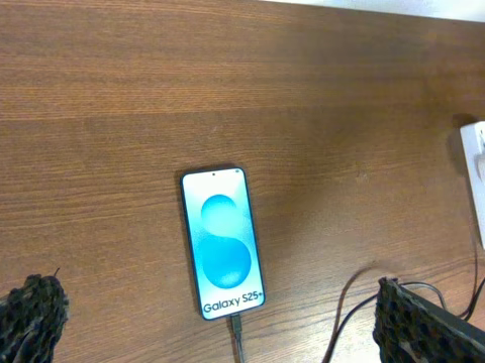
- the phone at (224, 258) along-axis distance ahead of gripper: 0.21 m
